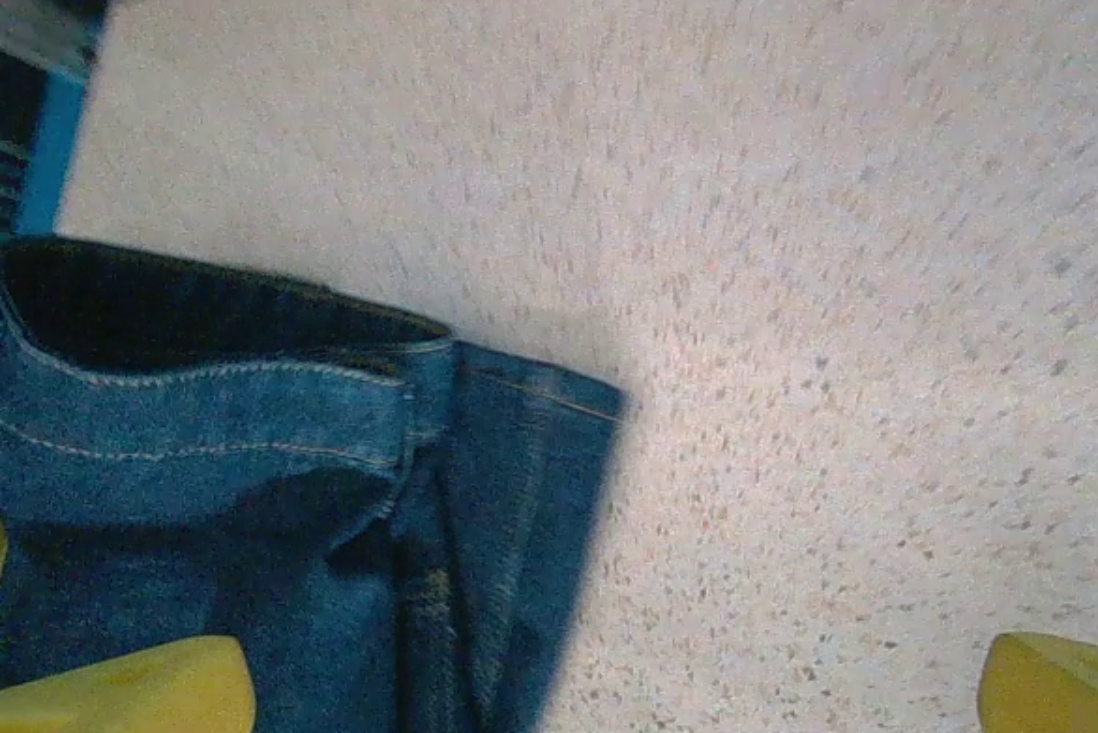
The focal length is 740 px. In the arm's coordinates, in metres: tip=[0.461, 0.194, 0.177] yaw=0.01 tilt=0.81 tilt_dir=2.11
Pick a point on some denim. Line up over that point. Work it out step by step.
Denim: at (405, 441)
Spot straight below the gripper: (856, 604)
Offset right in the picture ≈ -0.179 m
Offset up in the picture ≈ 0.066 m
Picture right, in the arm's axes = (cos(yaw), sin(yaw)) = (cos(0.01), sin(0.01)) = (1.000, 0.010)
Picture up, in the arm's axes = (-sin(yaw), cos(yaw)) = (-0.010, 1.000)
Move = offset right × picture right + offset up × picture up = -0.179 × (1.000, 0.010) + 0.066 × (-0.010, 1.000) = (-0.180, 0.064) m
New position = tip + move = (0.461, 0.194) + (-0.180, 0.064) = (0.281, 0.258) m
Length of the move = √((-0.180)² + 0.064²) = 0.191 m
Lined up to begin with (within 0.02 m)? 0.191 ≥ 0.02, so no
